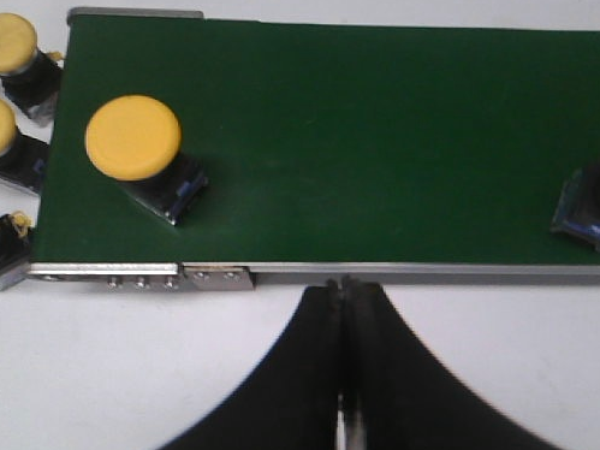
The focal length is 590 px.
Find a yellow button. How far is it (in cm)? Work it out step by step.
Position in the image: (134, 131)
Endpoints: (85, 137), (180, 137)
Span in the image = 180 - 85 = 95 px
True span ≈ 4.1 cm
Depth = focal length × true span / span in the image = 590 × 4.1 / 95 = 25.5 cm
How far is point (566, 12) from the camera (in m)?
0.451
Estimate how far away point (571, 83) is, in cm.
35.3
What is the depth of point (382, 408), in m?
0.076
